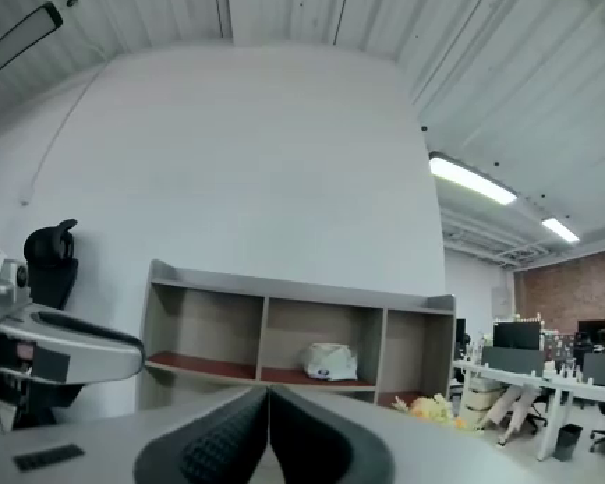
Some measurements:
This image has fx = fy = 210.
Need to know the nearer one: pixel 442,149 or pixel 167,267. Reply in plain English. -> I'd say pixel 167,267.
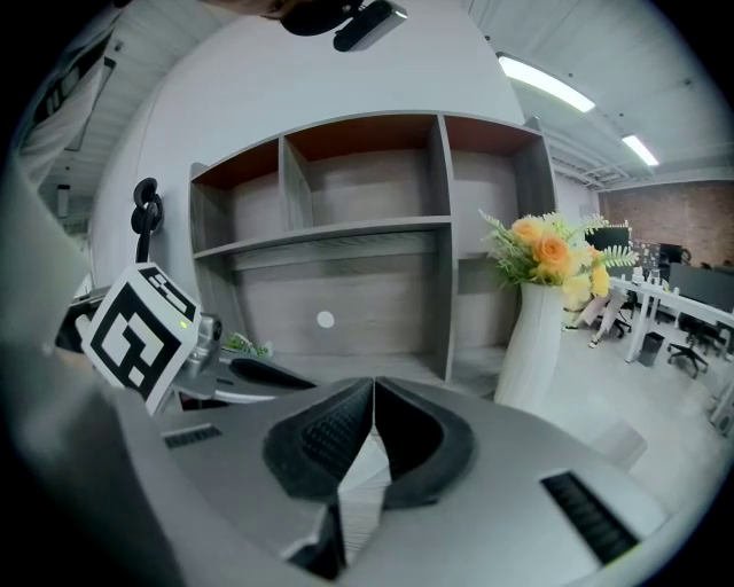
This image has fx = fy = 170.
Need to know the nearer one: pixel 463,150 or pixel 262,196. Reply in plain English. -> I'd say pixel 463,150.
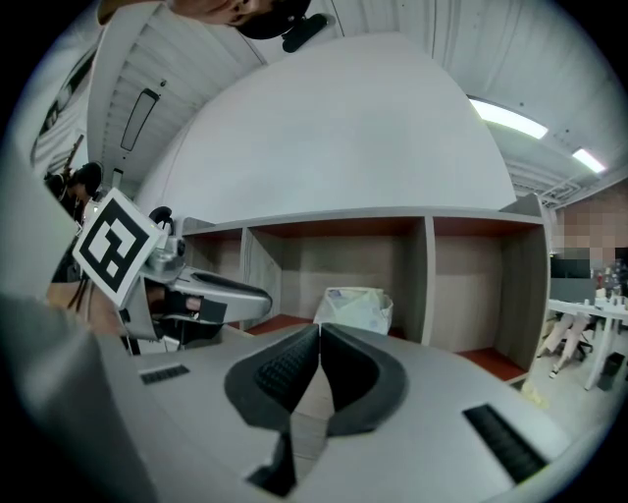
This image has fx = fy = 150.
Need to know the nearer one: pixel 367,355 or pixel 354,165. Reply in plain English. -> I'd say pixel 367,355.
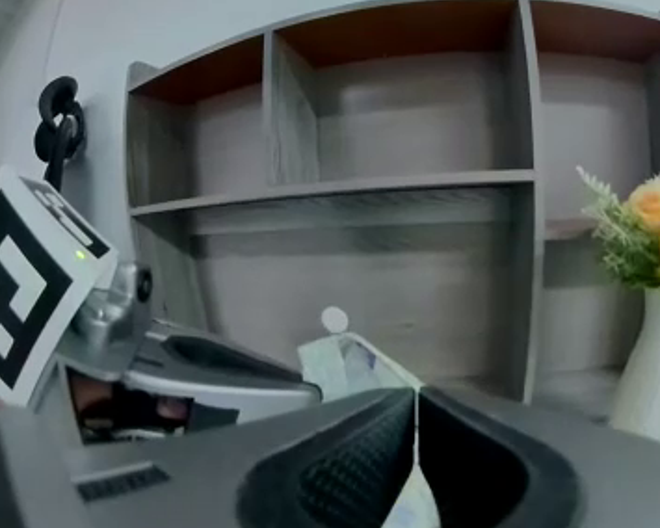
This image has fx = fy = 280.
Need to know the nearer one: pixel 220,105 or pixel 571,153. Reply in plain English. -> I'd say pixel 571,153.
